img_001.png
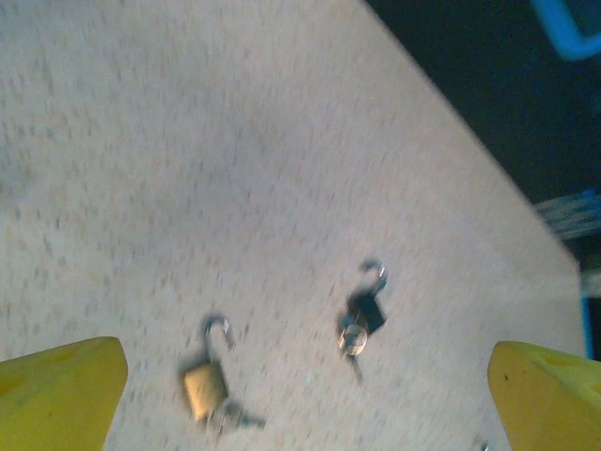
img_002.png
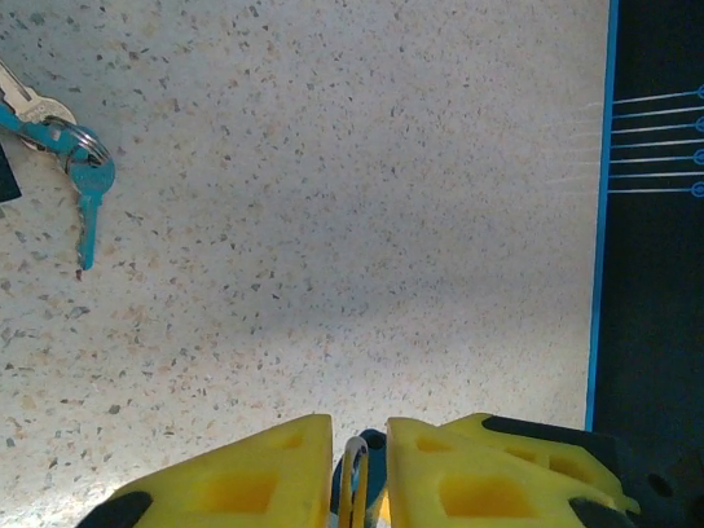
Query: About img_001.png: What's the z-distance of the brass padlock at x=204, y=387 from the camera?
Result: 21.2 centimeters
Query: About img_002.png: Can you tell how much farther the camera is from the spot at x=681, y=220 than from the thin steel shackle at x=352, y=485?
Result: 45.6 centimeters
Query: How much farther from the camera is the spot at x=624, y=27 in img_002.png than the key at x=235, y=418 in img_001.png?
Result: 38.6 centimeters
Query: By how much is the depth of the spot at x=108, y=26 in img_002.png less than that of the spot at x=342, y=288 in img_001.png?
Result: 14.9 centimeters
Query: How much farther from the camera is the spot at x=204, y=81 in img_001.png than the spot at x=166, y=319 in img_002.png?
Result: 8.2 centimeters
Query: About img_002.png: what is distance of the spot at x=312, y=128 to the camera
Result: 23.3 centimeters
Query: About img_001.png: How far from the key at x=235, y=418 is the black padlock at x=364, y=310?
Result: 13.3 centimeters
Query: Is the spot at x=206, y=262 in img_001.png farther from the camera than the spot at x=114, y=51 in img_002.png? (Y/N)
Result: Y
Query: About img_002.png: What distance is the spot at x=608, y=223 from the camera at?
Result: 62.5 centimeters
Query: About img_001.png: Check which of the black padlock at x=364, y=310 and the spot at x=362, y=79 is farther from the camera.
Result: the spot at x=362, y=79
